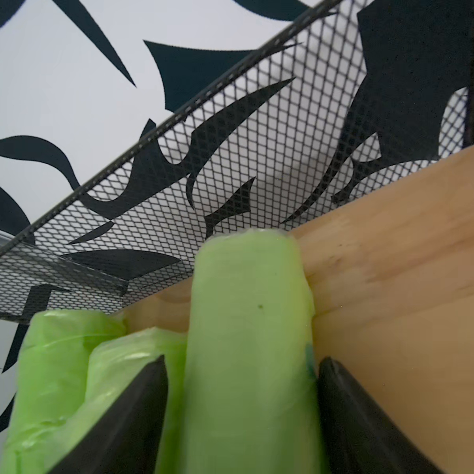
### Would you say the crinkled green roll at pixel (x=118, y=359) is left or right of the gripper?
left

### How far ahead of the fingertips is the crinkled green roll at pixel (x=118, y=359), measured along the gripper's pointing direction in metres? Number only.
0.010

